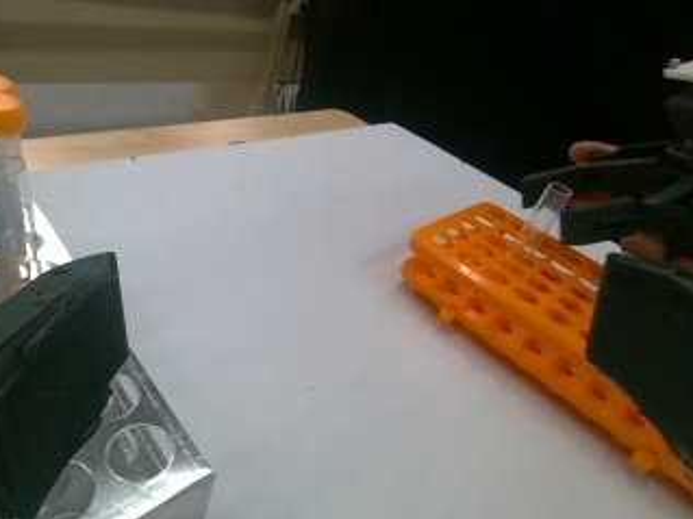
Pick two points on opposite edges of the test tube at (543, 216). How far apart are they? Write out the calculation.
Real size ≈ 6.2 cm
Edge pixels: (517, 260), (562, 186)
Apparent size = sqrt((562 - 517)^2 + (260 - 186)^2) = 87 px
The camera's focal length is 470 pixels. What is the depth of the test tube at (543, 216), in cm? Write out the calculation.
Depth = focal length * real size / apparent size = 470 * 6.2 / 87 = 33.5 cm
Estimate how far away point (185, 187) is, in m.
0.417
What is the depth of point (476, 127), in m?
1.259
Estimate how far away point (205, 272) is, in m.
0.330
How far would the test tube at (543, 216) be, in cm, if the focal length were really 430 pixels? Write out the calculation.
Depth = focal length * real size / apparent size = 430 * 6.2 / 87 = 30.6 cm
